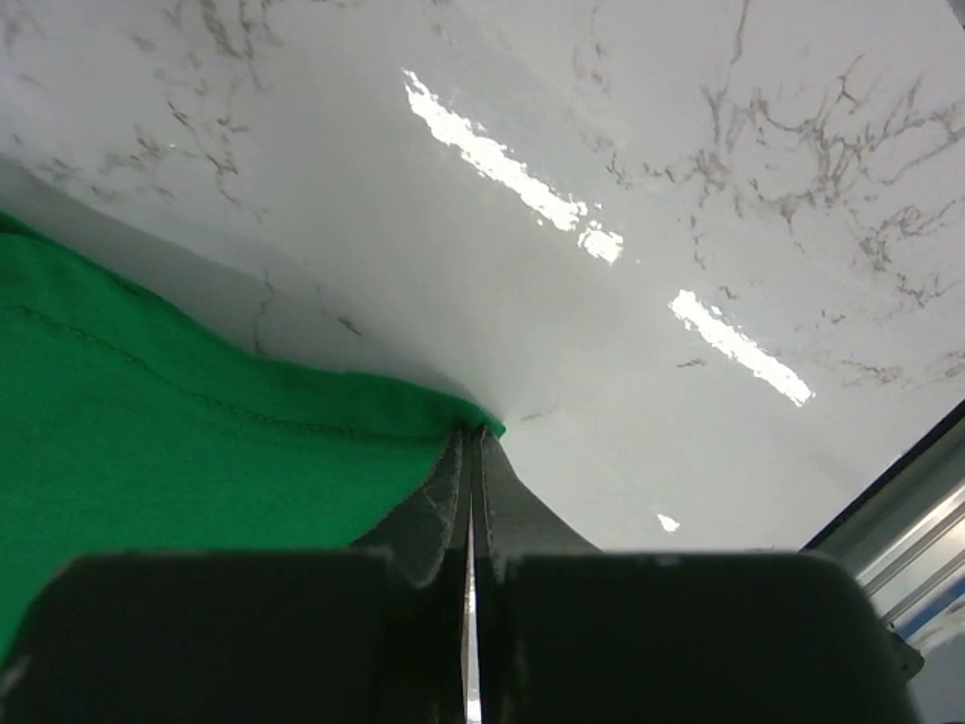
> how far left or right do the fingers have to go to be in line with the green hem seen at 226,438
Left 2.3 inches.
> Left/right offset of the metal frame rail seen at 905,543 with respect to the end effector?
Right 6.8 inches.
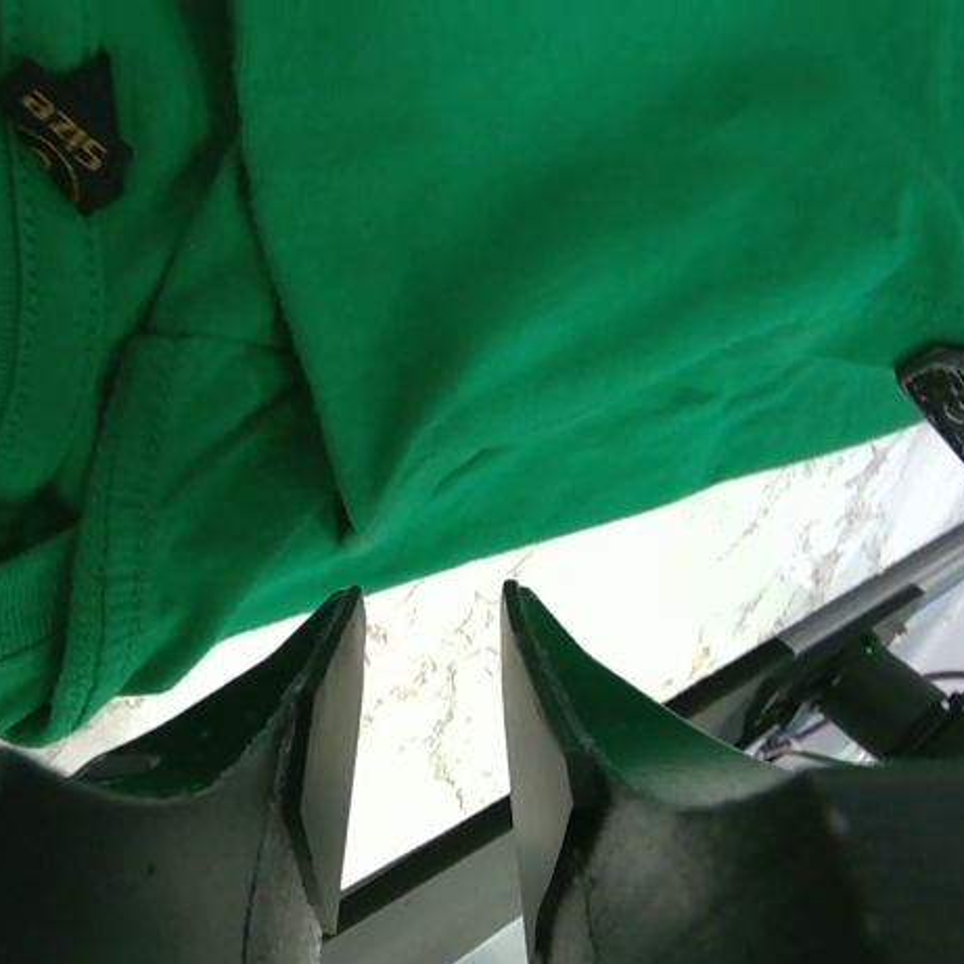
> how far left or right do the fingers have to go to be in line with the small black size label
Left 1.7 inches.
